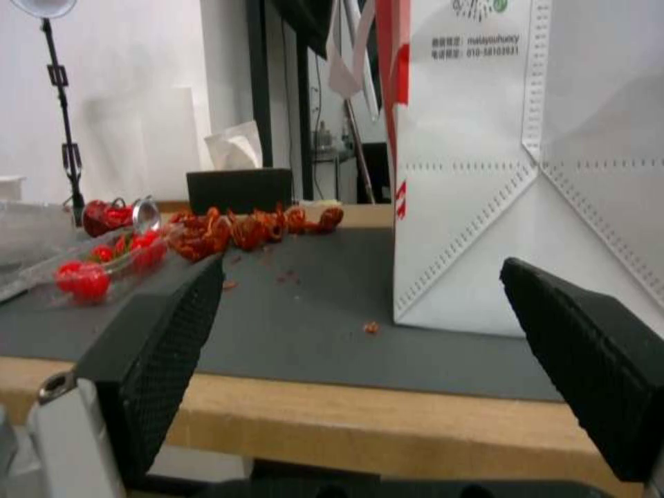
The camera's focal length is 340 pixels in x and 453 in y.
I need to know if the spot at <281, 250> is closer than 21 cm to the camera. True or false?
false

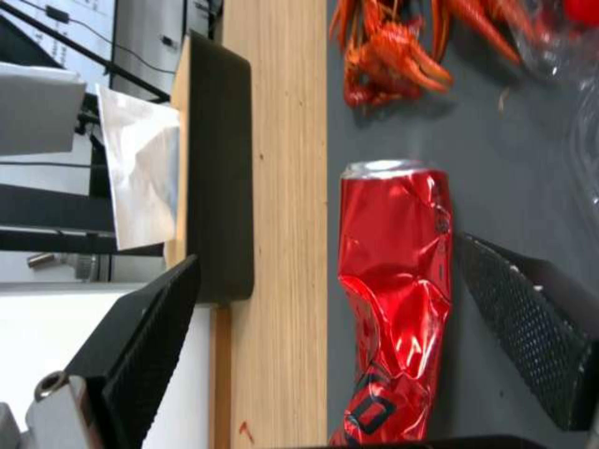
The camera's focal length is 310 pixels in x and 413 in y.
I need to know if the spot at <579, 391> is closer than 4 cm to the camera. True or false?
false

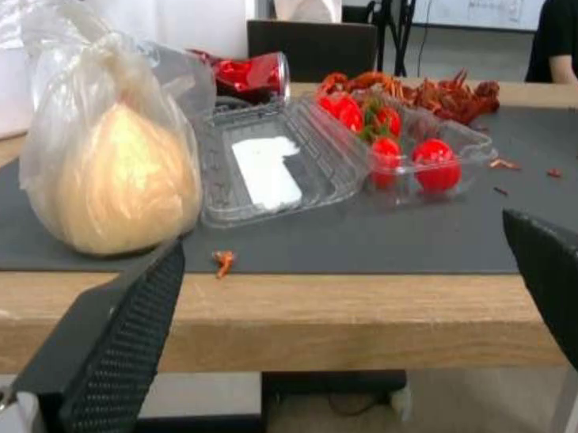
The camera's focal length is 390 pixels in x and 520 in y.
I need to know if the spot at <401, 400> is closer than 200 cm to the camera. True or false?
true

